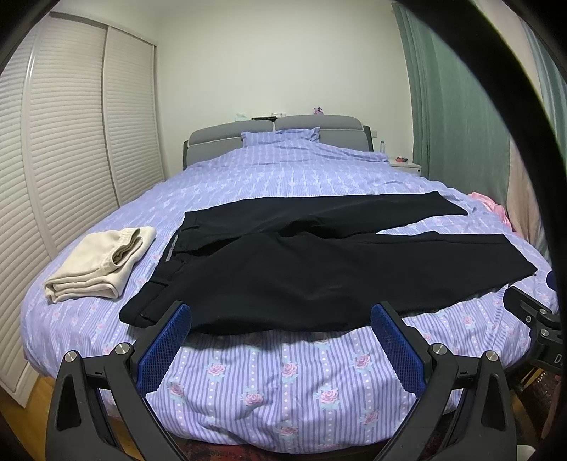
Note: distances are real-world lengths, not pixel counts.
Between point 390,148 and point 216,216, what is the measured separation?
2235mm

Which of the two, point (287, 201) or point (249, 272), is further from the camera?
point (287, 201)

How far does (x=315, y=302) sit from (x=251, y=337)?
0.335 ft

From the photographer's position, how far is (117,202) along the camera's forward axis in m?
1.360

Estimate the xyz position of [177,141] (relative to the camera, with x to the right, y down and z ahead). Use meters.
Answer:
(-1.121, -1.082, 2.000)

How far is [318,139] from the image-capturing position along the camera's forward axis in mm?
1734

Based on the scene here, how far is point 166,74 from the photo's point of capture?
1611mm

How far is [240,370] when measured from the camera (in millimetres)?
233

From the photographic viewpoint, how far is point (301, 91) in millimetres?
1820

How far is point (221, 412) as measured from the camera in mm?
190

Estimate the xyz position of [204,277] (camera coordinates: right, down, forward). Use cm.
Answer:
(-12.6, 6.2, 34.3)

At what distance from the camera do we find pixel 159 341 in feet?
0.242

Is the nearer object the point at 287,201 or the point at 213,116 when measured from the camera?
the point at 287,201

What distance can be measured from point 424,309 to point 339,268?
0.164 meters

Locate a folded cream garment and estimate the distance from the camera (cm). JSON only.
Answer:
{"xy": [99, 262], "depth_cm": 34.2}

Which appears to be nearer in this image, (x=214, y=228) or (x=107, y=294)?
(x=107, y=294)

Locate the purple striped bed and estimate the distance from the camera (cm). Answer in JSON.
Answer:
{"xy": [283, 383], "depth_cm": 21.6}

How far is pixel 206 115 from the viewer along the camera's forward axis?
190.5 centimetres

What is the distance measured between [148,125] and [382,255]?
2.375 meters
